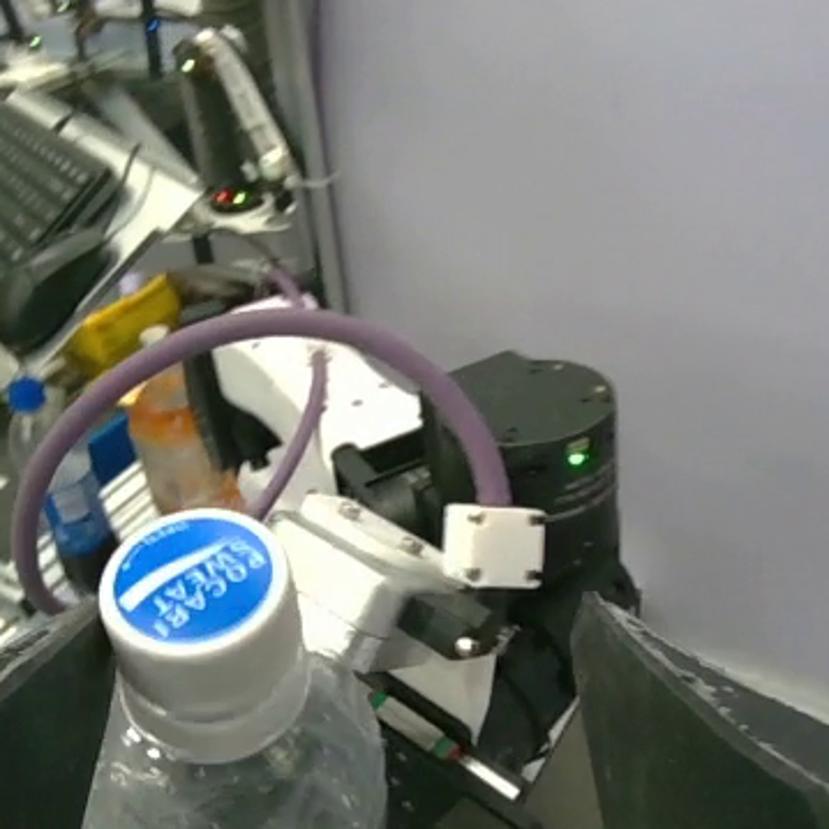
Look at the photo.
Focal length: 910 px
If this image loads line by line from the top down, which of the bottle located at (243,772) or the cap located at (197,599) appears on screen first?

the cap

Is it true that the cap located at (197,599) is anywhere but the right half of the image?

yes

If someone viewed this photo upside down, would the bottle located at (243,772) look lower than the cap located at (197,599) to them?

no

